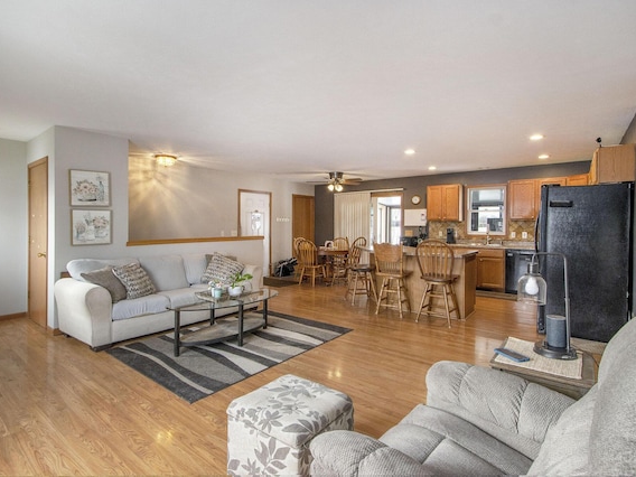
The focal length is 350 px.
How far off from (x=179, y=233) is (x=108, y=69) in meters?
4.32

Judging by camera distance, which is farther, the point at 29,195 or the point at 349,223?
the point at 349,223

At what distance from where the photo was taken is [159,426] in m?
2.27

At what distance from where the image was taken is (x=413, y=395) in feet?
8.87

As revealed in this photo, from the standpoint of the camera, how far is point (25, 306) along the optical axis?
491cm

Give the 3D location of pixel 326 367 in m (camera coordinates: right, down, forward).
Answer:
(0.08, 1.17, 3.21)

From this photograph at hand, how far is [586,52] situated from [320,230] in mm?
7535

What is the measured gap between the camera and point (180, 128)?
4.13 m

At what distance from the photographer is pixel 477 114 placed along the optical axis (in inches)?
144

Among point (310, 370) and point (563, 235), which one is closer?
point (310, 370)

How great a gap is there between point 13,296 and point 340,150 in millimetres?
5008

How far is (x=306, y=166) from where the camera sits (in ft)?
22.2

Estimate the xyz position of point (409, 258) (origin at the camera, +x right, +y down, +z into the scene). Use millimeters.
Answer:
(1383, 297, 5381)

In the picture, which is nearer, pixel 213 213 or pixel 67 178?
pixel 67 178

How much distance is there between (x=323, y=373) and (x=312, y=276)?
4.35 m

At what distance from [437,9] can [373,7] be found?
0.34m

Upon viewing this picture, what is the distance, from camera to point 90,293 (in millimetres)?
3474

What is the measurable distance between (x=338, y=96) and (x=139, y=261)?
3.20 meters

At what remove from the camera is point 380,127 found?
411cm

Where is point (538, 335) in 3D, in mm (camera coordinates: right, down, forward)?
(2605, 1148, 4217)

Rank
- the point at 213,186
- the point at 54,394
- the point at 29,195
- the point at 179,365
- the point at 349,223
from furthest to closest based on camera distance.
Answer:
the point at 349,223, the point at 213,186, the point at 29,195, the point at 179,365, the point at 54,394

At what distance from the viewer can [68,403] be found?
8.30ft

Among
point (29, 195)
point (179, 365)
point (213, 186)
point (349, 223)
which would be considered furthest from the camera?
point (349, 223)
